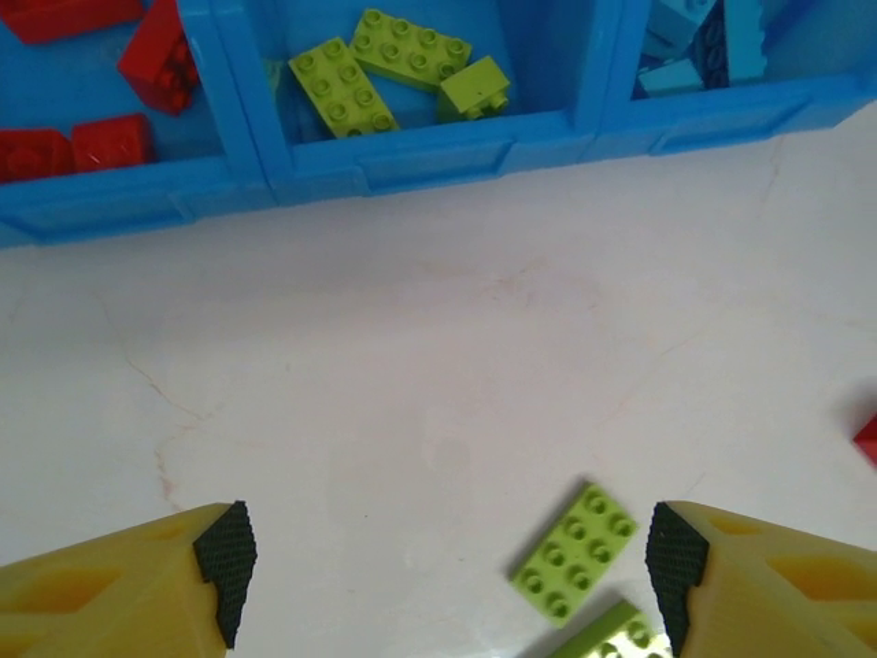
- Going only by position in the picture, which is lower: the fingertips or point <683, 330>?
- the fingertips
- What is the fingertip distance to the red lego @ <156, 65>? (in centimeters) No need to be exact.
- roughly 27 cm
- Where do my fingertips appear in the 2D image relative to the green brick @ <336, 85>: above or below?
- below
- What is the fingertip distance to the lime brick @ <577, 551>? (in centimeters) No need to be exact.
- roughly 19 cm
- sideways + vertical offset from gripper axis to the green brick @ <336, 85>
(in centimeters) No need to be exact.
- left by 6 cm / up by 6 cm
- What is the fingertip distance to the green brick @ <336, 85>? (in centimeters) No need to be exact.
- roughly 25 cm
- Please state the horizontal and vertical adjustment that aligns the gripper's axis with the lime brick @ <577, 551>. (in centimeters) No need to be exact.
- right by 6 cm / down by 14 cm
